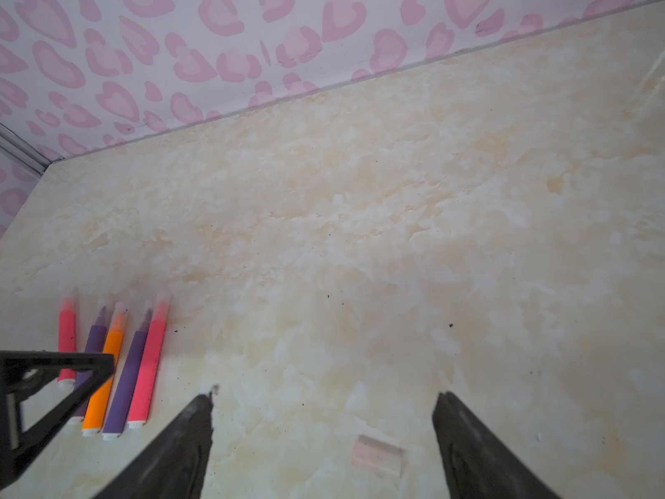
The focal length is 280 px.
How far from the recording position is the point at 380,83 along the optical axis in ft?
1.414

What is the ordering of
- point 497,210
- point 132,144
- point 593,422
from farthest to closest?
point 132,144, point 497,210, point 593,422

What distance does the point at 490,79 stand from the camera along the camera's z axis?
0.377 m

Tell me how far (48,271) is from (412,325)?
539 millimetres

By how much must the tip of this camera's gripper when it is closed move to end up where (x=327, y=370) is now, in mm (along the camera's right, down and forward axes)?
(0, 53, 160)

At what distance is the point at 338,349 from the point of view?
261mm

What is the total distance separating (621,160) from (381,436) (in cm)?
33.2

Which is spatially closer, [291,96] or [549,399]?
[549,399]

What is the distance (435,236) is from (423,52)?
32.3 cm

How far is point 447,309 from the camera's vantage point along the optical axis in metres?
0.255

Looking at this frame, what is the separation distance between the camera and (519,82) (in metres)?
0.363

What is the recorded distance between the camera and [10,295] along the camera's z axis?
41.0 cm

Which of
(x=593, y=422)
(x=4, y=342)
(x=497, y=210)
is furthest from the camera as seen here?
(x=4, y=342)

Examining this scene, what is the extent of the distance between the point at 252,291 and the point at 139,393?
0.470 ft

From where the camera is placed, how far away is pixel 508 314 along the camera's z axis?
242mm

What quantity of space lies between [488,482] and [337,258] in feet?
0.806

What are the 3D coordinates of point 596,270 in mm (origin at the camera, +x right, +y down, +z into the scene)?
(220, 16, 243)

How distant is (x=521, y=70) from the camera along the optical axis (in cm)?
37.2

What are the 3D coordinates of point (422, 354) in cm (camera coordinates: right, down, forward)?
(7.7, 8.5, 24.2)

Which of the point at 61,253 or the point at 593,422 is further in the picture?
the point at 61,253

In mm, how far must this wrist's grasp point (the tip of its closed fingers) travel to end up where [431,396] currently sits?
168

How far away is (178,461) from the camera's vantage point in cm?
7.1

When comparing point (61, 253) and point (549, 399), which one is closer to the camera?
point (549, 399)

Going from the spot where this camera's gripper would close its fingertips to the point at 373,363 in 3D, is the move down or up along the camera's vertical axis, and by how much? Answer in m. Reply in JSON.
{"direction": "down", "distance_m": 0.044}

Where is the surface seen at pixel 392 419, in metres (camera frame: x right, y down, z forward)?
(0.048, 0.128, 0.225)

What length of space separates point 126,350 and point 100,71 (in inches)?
17.97

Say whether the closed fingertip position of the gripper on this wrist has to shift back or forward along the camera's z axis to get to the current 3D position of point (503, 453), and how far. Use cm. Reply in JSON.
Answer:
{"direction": "back", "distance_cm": 2.6}
